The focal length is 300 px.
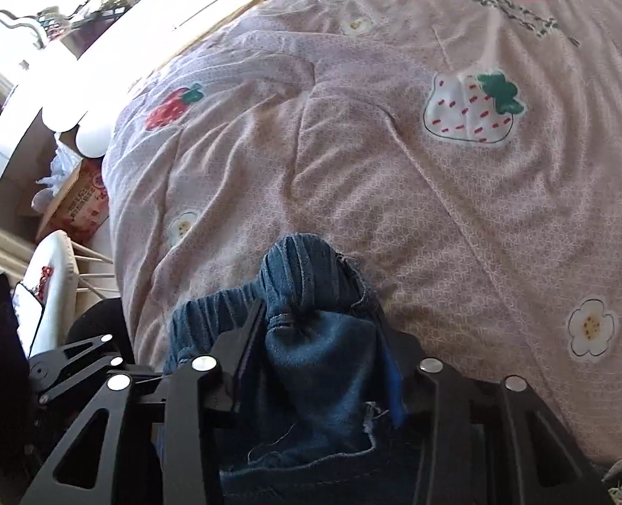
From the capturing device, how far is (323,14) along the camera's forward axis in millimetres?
225

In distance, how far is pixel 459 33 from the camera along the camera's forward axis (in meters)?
0.166

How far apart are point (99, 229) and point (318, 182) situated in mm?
1440

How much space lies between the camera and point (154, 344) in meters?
0.177

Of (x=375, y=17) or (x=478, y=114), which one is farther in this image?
(x=375, y=17)

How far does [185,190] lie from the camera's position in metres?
0.198

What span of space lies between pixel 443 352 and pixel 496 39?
232 mm

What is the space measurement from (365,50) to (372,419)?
0.240 meters

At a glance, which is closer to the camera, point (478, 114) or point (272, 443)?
point (272, 443)

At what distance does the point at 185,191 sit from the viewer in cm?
19.8

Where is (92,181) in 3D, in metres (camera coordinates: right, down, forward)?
(-0.948, -0.289, 0.981)

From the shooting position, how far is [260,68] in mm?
222

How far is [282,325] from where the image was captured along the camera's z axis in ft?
0.327

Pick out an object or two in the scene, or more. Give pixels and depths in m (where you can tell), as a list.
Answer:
- white curved desk [81, 64]
- cardboard box [81, 204]: 1.016 m
- bunched waistband [306, 284]: 0.105 m
- pink strawberry-print bedspread [416, 185]: 0.149 m

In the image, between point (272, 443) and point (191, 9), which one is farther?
point (191, 9)

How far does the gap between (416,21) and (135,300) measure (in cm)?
33.0

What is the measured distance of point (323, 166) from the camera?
0.552 feet

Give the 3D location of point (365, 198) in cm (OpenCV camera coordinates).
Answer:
(3.0, -2.9, 15.5)
